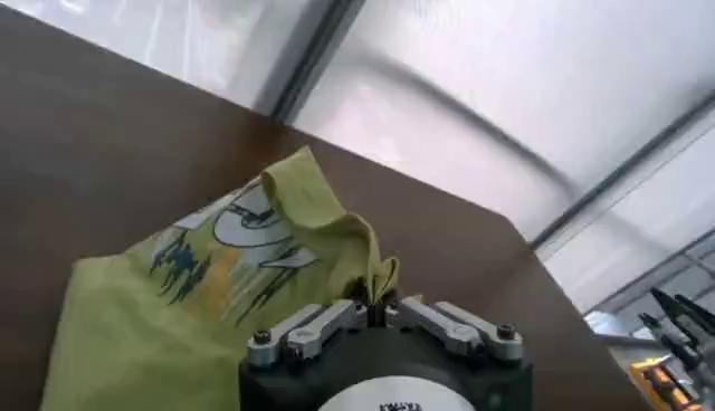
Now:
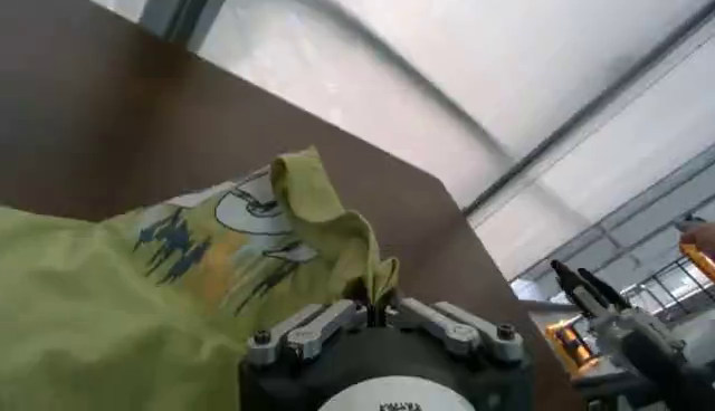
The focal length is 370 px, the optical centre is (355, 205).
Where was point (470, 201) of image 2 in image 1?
[537, 234]
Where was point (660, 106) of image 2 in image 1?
out of view
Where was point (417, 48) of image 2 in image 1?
[481, 100]
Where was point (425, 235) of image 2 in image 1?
[501, 275]
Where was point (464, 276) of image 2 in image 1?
[541, 314]
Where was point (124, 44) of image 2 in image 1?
[259, 135]
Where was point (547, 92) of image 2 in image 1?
[614, 126]
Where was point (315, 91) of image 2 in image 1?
[390, 143]
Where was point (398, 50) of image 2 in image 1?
[464, 103]
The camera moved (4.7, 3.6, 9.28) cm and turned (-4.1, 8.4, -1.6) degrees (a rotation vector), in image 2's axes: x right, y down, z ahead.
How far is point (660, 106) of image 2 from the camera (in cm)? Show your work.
In image 1: out of view, so can't triangulate
Estimated depth: about 119.1 cm
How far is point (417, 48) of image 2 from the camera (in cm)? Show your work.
In image 1: (481, 100)
Lens distortion: small
Corrected for the turn = (481, 100) rotated by (4.1, -8.4, 1.6) degrees = (428, 78)
Parallax in y = 78 - 48 = 30 px
Pixels from centre = 78 - 205 = -127 px
Depth = (focal length * move down - pixels from centre * move ahead) / parallax = (370 * 3.6 - (-127) * 9.28) / 30 = (1332 - (-1178.56)) / 30 = 2510.56 / 30 = 83.7 cm
